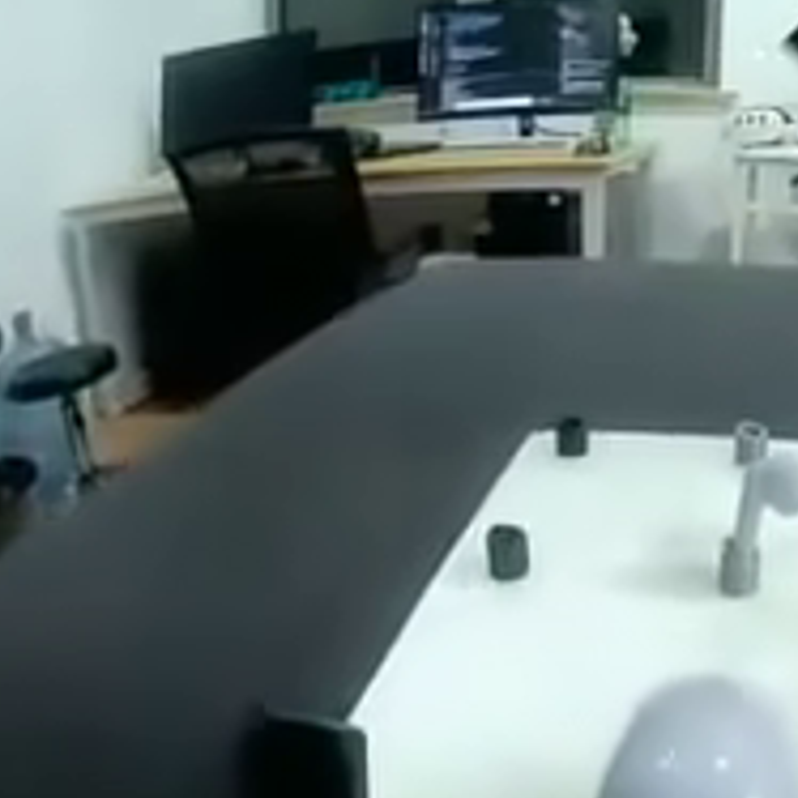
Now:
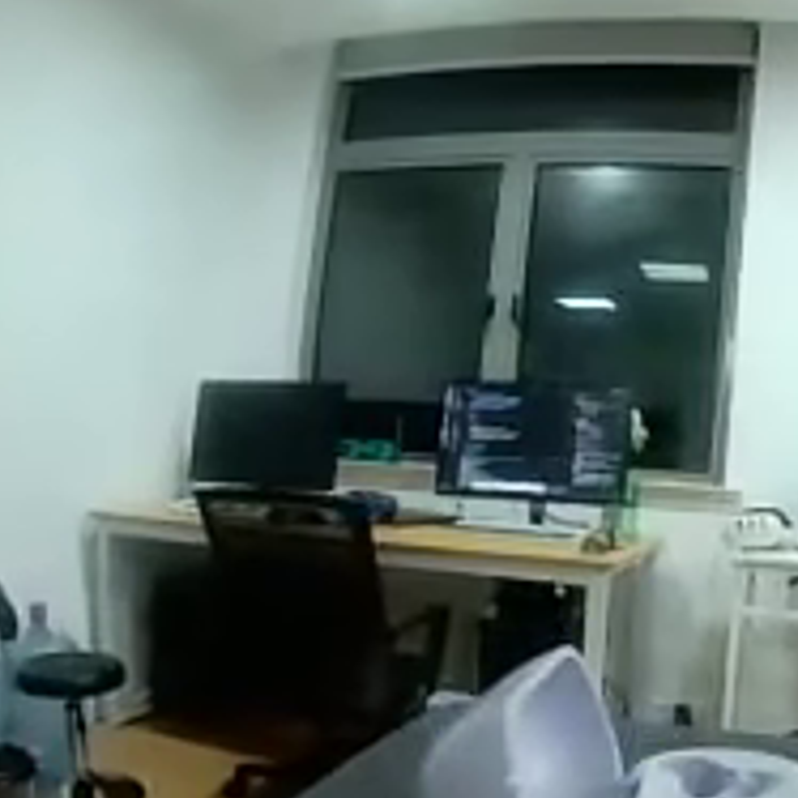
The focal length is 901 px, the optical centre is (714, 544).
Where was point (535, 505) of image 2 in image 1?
[523, 119]
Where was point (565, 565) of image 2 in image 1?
[558, 171]
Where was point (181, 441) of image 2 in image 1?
[149, 116]
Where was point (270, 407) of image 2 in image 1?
[238, 68]
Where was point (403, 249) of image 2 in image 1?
out of view
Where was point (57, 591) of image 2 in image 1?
[39, 294]
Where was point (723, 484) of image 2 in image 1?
[719, 87]
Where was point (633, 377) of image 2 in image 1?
out of view
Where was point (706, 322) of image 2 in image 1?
out of view
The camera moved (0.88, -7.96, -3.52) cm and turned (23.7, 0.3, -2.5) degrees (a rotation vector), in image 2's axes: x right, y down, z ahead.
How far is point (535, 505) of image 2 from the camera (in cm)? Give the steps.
Same point in image 1: (523, 119)
Lens distortion: too large to triangulate
Depth by eye ≈ 262.8 cm
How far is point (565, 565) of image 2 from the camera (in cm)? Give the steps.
Same point in image 1: (558, 171)
Lens distortion: too large to triangulate
Depth by eye ≈ 215.1 cm
